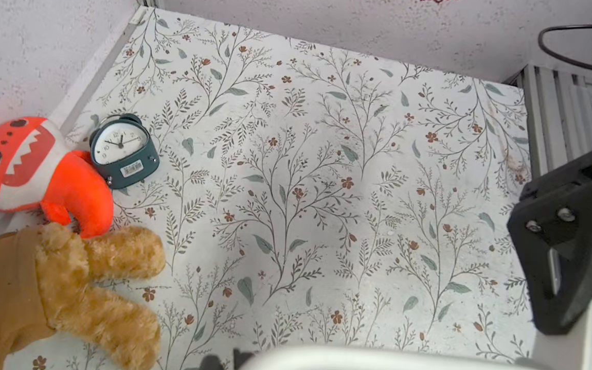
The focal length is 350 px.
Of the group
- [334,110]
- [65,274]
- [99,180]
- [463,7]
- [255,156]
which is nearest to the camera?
[65,274]

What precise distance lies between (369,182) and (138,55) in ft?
1.453

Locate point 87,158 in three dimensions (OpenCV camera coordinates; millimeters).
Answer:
(-287, -34, 433)

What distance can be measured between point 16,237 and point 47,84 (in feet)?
0.823

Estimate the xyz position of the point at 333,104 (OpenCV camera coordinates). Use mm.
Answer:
(55, -123, 578)

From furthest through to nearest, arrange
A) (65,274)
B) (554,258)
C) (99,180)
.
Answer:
(99,180) > (65,274) > (554,258)

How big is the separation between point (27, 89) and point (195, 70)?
25.6 centimetres

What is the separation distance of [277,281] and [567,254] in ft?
0.954

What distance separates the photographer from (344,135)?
55.6 cm

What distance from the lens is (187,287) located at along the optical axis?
0.423 m

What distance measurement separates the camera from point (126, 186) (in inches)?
18.42

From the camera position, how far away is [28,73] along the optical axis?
425mm

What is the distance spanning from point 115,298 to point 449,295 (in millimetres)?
398

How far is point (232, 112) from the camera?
547 mm

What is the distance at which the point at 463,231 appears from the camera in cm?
51.3

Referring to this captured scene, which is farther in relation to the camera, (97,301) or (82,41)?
(82,41)

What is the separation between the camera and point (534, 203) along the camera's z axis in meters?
0.246

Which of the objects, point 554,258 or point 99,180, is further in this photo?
point 99,180

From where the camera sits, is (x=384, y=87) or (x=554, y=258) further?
(x=384, y=87)

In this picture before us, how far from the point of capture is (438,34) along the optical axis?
670 millimetres

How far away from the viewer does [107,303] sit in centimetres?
34.0

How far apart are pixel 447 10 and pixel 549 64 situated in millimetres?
200

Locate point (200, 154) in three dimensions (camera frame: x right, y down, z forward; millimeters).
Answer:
(-149, -44, 508)
